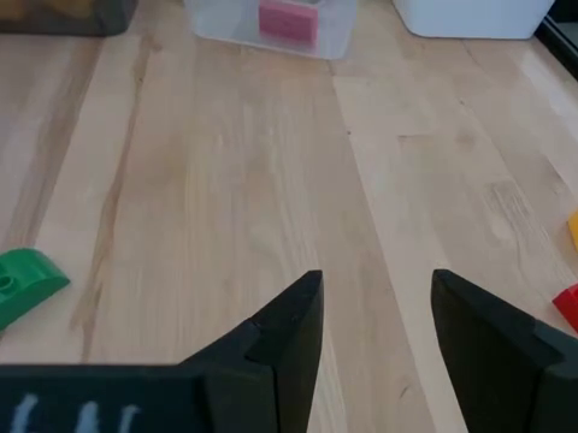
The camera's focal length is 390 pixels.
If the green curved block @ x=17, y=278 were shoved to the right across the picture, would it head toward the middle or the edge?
the middle
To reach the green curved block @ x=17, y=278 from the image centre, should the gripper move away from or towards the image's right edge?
away from
